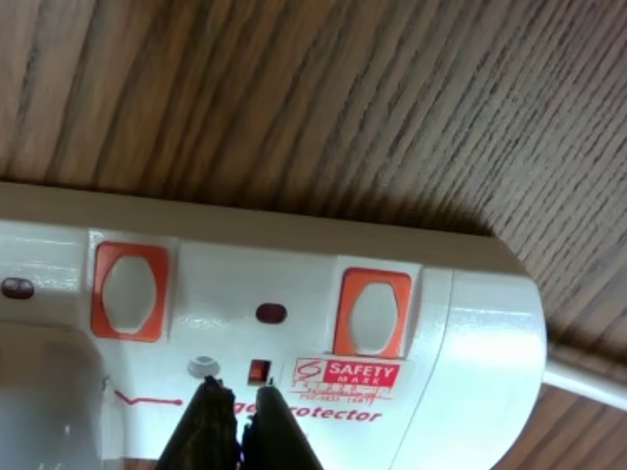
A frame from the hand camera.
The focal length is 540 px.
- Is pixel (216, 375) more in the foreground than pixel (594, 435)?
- yes
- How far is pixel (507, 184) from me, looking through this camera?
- 0.142 meters
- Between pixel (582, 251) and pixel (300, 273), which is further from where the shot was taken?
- pixel (582, 251)
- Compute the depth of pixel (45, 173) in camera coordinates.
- 0.123 meters
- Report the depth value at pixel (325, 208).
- 0.138 meters
